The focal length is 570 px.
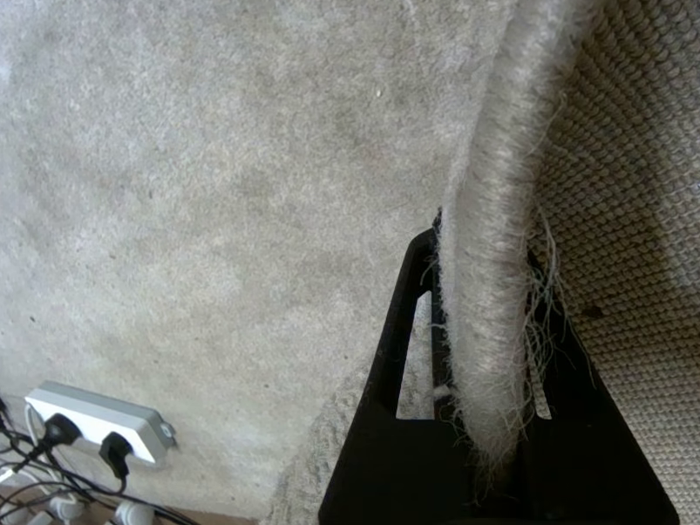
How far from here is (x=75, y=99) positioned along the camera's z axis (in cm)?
40.6

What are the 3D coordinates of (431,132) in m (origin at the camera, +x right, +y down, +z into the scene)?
(0.042, -0.066, 0.286)

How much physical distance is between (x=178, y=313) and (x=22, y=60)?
21.5cm

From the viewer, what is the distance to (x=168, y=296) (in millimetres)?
490

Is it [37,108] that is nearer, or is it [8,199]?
[37,108]

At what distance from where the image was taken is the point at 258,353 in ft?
1.563

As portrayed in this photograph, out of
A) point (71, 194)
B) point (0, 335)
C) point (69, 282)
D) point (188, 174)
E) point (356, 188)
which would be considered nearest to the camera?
point (356, 188)

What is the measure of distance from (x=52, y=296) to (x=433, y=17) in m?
0.494

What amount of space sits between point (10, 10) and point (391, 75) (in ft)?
0.879

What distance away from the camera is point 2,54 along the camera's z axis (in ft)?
1.370

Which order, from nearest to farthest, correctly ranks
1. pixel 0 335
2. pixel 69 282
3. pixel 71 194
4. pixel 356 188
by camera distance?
pixel 356 188 < pixel 71 194 < pixel 69 282 < pixel 0 335

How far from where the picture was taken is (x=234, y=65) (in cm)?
32.4

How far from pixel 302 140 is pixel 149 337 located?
0.303m

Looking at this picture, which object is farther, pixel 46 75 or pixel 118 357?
pixel 118 357

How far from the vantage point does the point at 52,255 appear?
21.42 inches

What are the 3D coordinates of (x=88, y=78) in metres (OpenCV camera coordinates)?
(-0.167, -0.118, 0.388)

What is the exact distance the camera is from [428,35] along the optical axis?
0.852ft

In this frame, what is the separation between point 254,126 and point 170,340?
26.6 centimetres

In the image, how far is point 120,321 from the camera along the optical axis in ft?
1.821

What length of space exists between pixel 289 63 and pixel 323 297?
159 mm

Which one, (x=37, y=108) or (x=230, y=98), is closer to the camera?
(x=230, y=98)

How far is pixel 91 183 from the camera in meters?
0.453

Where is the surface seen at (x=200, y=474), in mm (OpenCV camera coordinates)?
(-171, 249, 678)
